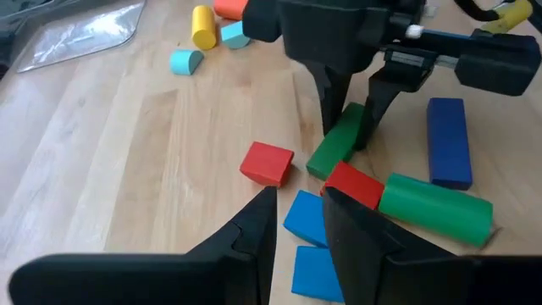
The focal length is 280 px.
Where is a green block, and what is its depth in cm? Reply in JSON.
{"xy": [334, 152], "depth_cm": 22.2}
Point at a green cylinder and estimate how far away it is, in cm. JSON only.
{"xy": [434, 207], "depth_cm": 17.3}
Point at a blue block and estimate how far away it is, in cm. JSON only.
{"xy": [450, 172], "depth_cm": 19.2}
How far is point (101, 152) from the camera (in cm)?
30.5
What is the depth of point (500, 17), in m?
0.171
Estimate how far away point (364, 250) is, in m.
0.068
